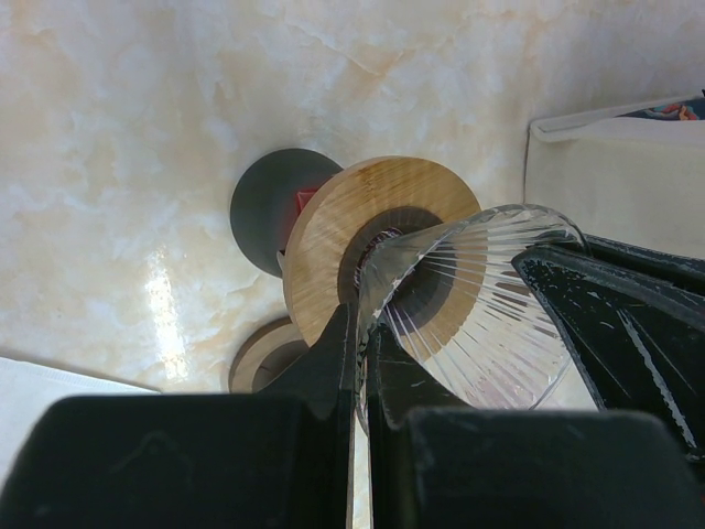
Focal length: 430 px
**Between the point at 346,111 and the point at 502,64, which is further from where the shot was taken?**
point at 502,64

**Identify the one closer to the camera: the point at 537,56 or the point at 321,99.**
point at 321,99

**Now find how far the point at 502,64 is from the point at 321,99. Give it in centimetres.**
16.5

